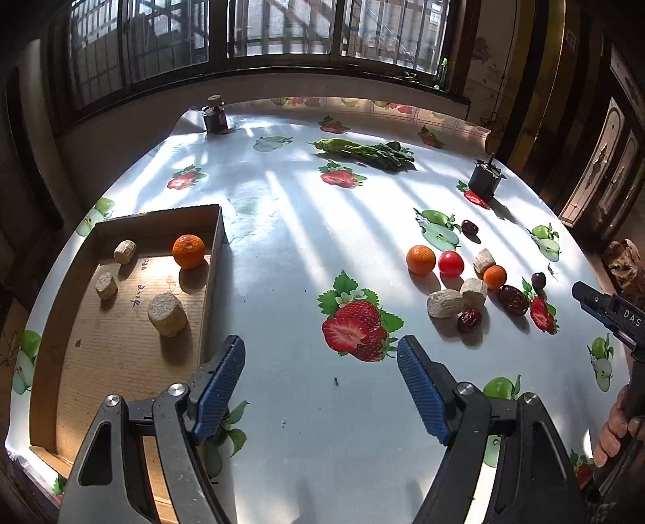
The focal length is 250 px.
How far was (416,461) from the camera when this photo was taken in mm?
139

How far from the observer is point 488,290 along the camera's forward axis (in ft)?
0.828

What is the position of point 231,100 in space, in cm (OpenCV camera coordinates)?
(-45.2, -85.8, 96.9)

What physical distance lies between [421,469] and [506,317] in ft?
0.639

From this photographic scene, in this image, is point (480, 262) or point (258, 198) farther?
point (258, 198)

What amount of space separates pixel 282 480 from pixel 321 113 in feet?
2.302

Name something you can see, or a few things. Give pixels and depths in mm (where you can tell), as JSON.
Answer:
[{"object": "red tomato", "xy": [450, 263], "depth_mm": 245}, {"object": "cardboard tray", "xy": [57, 306]}, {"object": "dark date", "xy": [513, 299], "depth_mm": 223}, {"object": "beige block", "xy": [446, 303], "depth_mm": 208}, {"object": "orange fruit", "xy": [420, 260], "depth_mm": 242}]

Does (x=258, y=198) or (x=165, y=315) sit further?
(x=258, y=198)

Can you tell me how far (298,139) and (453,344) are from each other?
47.6 centimetres

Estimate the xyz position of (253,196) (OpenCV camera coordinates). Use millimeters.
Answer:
(-96, -106, 328)

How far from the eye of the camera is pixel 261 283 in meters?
0.237

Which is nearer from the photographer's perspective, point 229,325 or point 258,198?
point 229,325

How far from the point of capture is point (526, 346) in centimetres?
20.4

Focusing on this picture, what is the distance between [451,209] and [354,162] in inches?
7.55

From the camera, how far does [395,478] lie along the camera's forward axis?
131 millimetres

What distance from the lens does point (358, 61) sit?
0.931m

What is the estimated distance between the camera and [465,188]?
1.344 ft

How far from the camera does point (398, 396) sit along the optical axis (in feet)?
0.576
